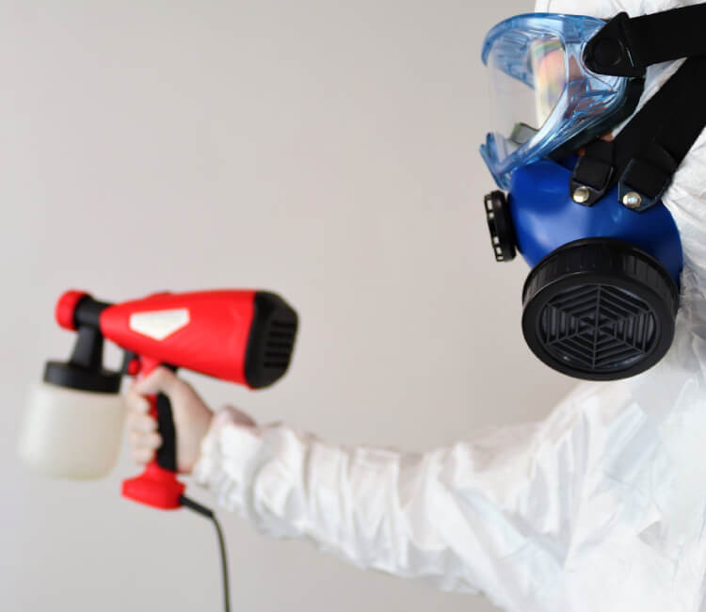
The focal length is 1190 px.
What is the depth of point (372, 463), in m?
1.121
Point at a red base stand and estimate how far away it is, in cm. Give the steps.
Pixel: (154, 488)
Edge pixels: (122, 483), (183, 491)
Size in pixels = √((183 − 122)² + (491 − 483)²) = 62 px
Real size ≈ 5.5 cm
Distance from the camera = focal length × real size ÷ size in pixels = 1190 × 5.5 ÷ 62 = 105.6 cm
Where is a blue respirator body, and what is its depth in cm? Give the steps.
Pixel: (589, 274)
Edge pixels: (518, 169), (649, 366)
Size in pixels = √((649 − 518)² + (366 − 169)²) = 237 px
Real size ≈ 17.4 cm
Distance from the camera = focal length × real size ÷ size in pixels = 1190 × 17.4 ÷ 237 = 87.4 cm
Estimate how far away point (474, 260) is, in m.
1.329
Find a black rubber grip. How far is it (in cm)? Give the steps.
Pixel: (166, 434)
Edge pixels: (163, 394), (169, 471)
Size in pixels = √((169 − 163)² + (471 − 394)²) = 77 px
Real size ≈ 7.1 cm
Distance from the camera = focal length × real size ÷ size in pixels = 1190 × 7.1 ÷ 77 = 109.7 cm
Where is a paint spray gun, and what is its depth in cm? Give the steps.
Pixel: (149, 344)
Edge pixels: (22, 454), (281, 298)
Size in pixels = √((281 − 22)² + (454 − 298)²) = 302 px
Real size ≈ 26.8 cm
Distance from the camera = focal length × real size ÷ size in pixels = 1190 × 26.8 ÷ 302 = 105.6 cm
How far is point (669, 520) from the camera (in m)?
0.969
